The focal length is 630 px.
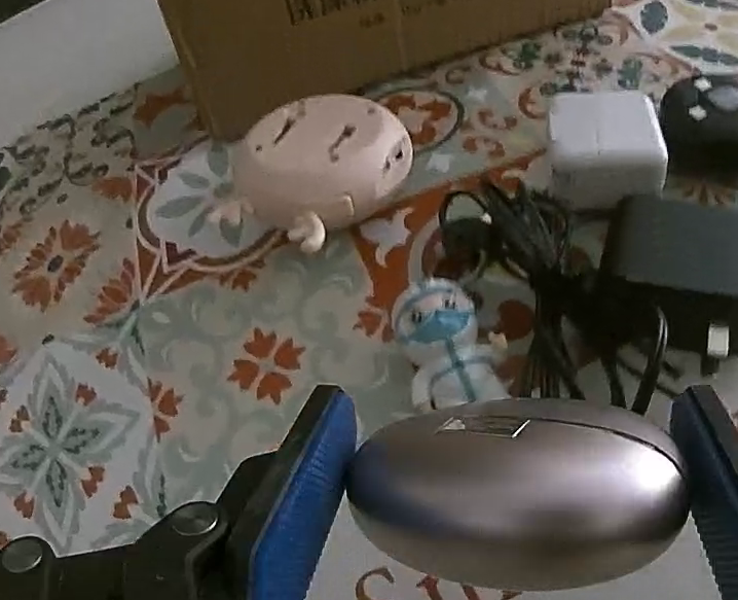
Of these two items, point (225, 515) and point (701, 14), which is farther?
point (701, 14)

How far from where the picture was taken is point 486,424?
101 mm

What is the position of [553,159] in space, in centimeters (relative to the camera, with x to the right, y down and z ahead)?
(6.5, -5.0, 21.3)

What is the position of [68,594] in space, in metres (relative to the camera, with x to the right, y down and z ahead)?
(-0.043, 0.040, 0.073)

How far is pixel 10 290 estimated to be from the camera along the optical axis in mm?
274

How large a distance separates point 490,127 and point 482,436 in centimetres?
19.9

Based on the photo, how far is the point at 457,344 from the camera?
18.1cm

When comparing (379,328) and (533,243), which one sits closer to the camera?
(533,243)

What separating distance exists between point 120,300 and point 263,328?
72 mm

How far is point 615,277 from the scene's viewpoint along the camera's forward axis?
6.85 inches

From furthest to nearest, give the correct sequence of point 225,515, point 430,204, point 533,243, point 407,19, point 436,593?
point 407,19
point 430,204
point 533,243
point 436,593
point 225,515

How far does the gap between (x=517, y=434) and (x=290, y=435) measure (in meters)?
0.037

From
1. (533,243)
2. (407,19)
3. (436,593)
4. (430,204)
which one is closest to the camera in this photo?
(436,593)

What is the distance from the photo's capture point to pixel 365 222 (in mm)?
249

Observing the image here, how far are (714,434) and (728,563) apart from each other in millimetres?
22

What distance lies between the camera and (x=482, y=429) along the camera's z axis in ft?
0.330

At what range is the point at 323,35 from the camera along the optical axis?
0.888 feet

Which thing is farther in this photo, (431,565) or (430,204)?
(430,204)

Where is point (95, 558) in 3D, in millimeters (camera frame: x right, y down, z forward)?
(-41, 37, 80)

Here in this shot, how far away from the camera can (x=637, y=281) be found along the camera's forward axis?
170mm

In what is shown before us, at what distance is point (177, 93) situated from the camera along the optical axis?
1.136 ft

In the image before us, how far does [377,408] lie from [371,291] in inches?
1.85

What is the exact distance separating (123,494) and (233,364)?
0.201ft
